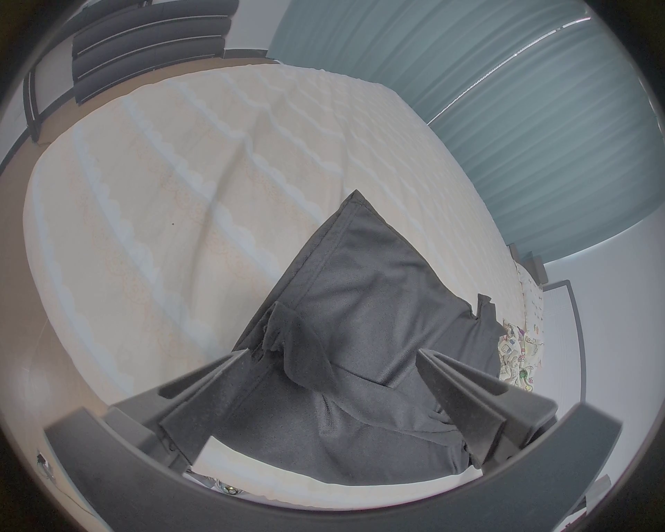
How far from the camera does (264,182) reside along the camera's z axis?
0.17 m

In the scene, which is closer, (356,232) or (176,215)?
(176,215)

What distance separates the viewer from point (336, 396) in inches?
5.14

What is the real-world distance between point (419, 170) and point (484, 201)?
4.434 feet

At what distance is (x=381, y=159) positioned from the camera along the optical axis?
0.31 m

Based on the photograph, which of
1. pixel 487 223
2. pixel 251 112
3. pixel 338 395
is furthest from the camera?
pixel 487 223

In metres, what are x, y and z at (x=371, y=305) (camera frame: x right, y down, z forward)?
(0.042, 0.041, 0.183)

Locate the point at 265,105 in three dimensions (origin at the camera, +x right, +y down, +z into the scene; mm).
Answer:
(-100, -244, 206)

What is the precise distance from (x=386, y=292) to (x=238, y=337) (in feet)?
0.51

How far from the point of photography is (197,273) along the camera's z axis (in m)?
0.12

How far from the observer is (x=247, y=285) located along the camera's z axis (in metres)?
0.13

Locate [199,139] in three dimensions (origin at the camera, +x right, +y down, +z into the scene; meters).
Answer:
(-0.146, -0.140, 0.144)

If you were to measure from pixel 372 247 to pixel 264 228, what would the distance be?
0.12 m

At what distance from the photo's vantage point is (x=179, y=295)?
0.337ft

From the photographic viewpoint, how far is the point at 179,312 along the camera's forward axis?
10.0 cm

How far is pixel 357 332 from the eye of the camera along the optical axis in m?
0.17

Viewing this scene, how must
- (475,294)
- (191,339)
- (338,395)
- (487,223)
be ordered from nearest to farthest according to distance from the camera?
(191,339) → (338,395) → (475,294) → (487,223)

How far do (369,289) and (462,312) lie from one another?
231mm

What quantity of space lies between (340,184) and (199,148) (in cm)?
17.2

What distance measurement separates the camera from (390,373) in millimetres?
167

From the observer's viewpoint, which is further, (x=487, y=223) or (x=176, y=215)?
(x=487, y=223)

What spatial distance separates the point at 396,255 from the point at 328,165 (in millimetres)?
152
